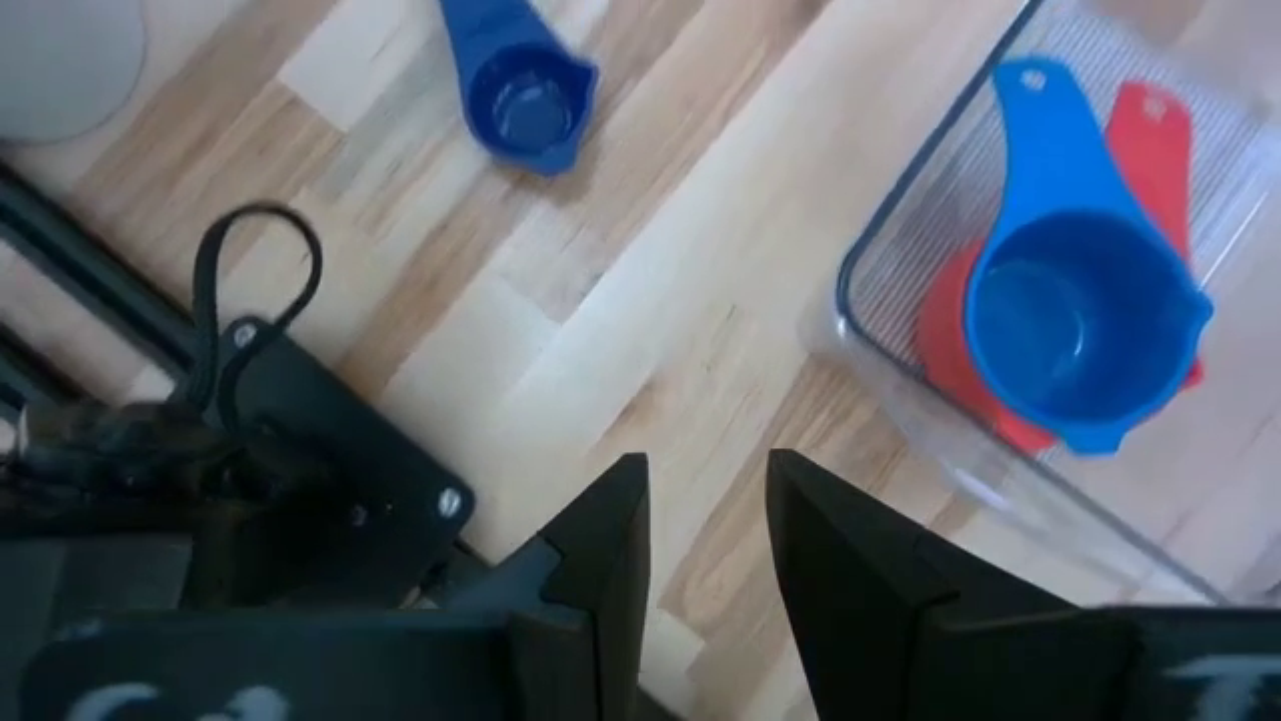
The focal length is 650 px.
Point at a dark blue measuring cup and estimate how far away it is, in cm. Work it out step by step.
Location: (527, 87)
Endpoints: (461, 95), (594, 67)
Apparent size = √((594 − 461)² + (95 − 67)²) = 136 px
Real size ≈ 5.7 cm
Depth = focal length × real size ÷ apparent size = 650 × 5.7 ÷ 136 = 27.2 cm
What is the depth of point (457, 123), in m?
0.291
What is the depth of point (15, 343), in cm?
27.8
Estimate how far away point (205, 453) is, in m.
0.159
